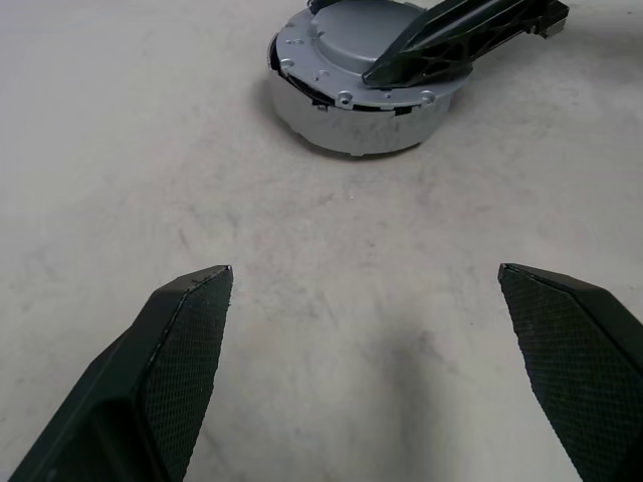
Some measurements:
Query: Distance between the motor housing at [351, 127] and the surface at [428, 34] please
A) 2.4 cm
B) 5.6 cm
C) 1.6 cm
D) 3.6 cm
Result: D
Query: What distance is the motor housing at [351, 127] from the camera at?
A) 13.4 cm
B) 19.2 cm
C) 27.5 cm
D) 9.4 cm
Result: A
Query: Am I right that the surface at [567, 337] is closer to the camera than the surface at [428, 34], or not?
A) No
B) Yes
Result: B
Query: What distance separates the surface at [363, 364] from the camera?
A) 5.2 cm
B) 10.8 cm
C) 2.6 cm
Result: B
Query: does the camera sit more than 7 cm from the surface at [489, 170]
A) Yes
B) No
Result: A
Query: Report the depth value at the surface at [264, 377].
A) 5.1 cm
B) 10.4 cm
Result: B
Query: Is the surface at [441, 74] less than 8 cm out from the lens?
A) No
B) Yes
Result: A
